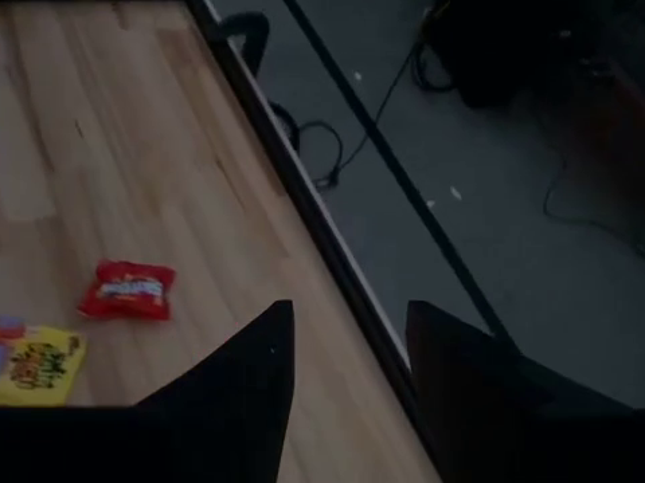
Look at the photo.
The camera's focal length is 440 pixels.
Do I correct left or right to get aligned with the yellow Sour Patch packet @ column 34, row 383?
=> left
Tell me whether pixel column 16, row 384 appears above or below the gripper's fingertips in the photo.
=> below
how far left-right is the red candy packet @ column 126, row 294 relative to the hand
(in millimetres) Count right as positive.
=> -188
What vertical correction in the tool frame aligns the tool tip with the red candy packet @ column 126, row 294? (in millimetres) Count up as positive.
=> -134
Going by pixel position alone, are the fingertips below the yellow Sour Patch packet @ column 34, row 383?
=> no
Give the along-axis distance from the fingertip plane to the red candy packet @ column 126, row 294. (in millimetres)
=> 273
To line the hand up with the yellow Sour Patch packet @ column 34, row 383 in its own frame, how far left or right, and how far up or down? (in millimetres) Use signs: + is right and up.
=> (-244, -180)
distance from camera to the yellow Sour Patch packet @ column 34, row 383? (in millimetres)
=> 360
